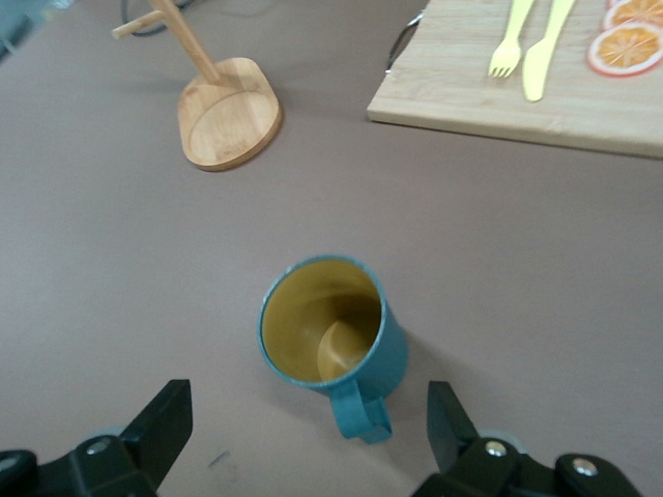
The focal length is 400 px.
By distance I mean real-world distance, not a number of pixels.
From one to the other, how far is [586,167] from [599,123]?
3.8 cm

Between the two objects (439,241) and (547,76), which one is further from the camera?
(547,76)

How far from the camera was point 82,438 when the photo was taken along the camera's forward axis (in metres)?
0.368

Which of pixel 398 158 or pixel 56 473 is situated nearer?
pixel 56 473

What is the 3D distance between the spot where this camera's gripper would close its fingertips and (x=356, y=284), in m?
0.128

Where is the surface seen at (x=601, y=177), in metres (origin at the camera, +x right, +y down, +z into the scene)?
(0.219, -0.062, 0.327)

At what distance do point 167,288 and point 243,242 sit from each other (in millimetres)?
96

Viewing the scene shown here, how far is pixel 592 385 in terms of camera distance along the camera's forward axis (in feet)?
0.855

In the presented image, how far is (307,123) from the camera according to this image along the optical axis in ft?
1.570

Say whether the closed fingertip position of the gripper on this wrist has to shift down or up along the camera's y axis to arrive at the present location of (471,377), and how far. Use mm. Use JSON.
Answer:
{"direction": "down", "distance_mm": 27}

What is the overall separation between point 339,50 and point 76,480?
1.795ft

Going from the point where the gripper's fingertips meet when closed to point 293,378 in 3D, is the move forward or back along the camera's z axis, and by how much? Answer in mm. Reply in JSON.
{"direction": "forward", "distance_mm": 67}

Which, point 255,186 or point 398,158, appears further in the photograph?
point 255,186

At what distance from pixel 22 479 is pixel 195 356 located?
28.4 cm

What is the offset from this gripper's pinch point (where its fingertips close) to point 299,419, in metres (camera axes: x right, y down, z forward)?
(-0.017, 0.068, 0.147)

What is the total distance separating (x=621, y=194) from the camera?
31.5 cm

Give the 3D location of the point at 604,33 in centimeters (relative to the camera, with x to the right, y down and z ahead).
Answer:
(24.8, -20.2, 36.7)

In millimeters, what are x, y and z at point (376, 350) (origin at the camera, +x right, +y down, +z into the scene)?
(23, 54, 222)

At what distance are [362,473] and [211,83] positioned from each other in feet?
1.731

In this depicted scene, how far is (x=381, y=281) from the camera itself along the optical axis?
347mm

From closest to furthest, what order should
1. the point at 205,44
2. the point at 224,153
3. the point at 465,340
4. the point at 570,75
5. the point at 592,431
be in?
the point at 592,431
the point at 465,340
the point at 570,75
the point at 224,153
the point at 205,44

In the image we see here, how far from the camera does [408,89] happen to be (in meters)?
0.426

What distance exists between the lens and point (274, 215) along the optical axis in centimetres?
42.4

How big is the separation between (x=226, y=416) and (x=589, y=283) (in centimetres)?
30.2

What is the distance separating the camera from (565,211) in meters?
0.323

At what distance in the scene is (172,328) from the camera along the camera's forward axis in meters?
0.395

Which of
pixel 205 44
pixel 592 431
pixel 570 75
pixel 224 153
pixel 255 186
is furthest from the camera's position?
pixel 205 44
